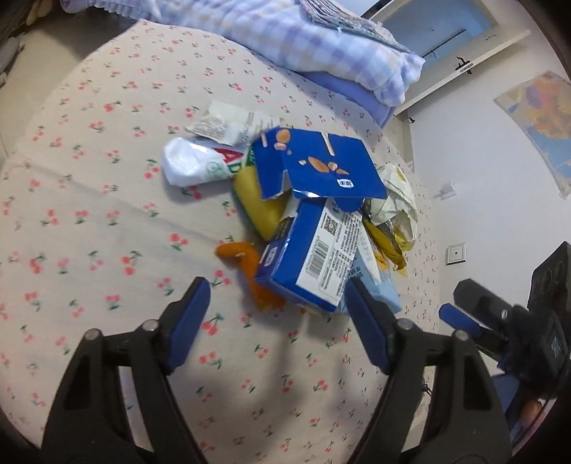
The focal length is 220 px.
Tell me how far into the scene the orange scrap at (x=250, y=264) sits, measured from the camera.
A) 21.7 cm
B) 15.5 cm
B
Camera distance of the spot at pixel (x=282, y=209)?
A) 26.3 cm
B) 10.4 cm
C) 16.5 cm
C
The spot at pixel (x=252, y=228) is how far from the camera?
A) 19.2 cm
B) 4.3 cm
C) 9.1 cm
A
